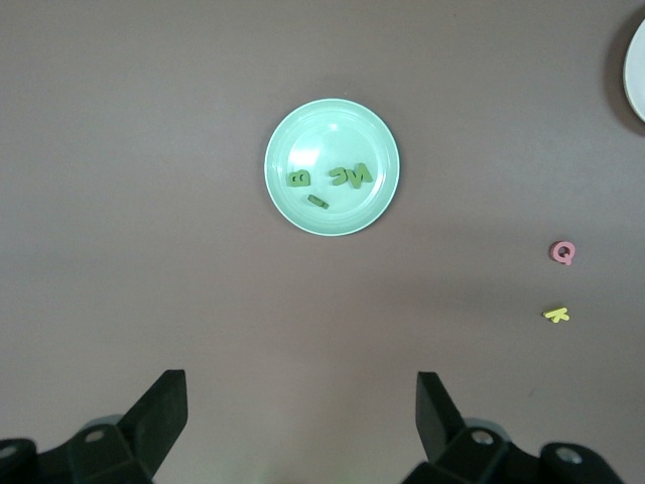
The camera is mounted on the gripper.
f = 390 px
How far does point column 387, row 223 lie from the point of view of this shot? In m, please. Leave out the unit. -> 0.610
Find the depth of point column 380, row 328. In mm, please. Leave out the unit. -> 638
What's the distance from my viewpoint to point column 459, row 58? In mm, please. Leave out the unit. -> 564
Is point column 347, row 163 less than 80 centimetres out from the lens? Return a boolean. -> true
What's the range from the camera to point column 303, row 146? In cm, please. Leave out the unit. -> 59.4
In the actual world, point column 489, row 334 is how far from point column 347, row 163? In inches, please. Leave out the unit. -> 14.0
